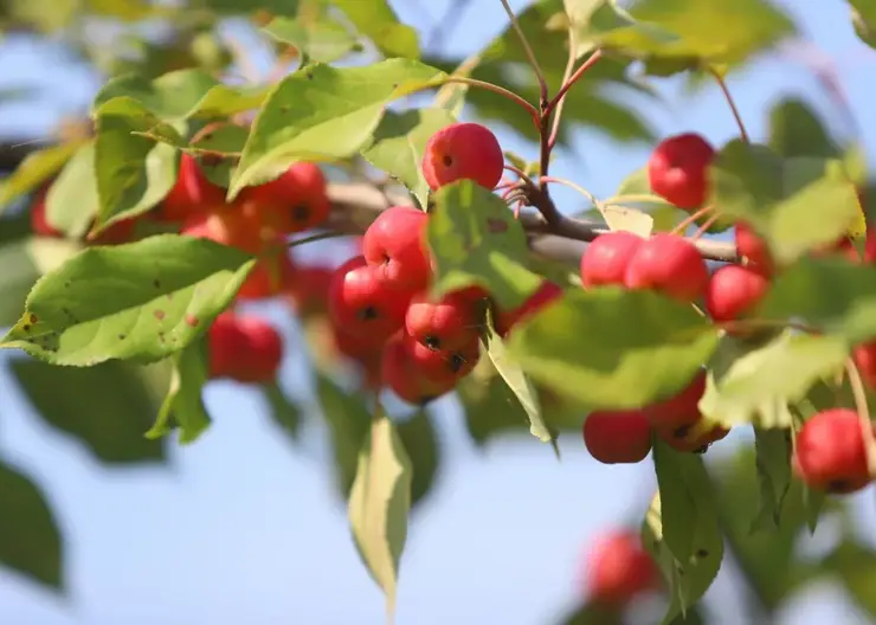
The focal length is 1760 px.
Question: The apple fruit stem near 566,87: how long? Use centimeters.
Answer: 2.8 cm

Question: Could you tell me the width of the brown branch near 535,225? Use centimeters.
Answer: 0.8 cm

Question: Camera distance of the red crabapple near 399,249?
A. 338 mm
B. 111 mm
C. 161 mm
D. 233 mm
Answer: A. 338 mm

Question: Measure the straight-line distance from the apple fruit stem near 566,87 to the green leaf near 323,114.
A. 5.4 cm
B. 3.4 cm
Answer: A. 5.4 cm

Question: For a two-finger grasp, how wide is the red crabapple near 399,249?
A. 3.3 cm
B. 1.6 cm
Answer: B. 1.6 cm

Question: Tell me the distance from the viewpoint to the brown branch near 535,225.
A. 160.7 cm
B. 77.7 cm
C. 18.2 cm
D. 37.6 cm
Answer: D. 37.6 cm

